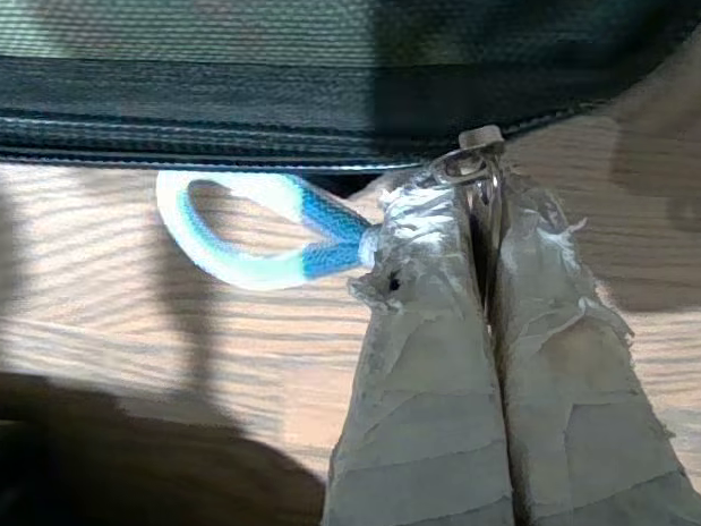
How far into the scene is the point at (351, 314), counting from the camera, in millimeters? About 347 millimeters
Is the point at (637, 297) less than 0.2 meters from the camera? Nope
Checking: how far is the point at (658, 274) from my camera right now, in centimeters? About 31.9 centimeters
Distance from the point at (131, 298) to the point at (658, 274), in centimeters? About 24.6 centimeters
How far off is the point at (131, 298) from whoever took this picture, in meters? About 0.358 meters
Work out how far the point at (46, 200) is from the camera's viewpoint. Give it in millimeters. About 337 millimeters
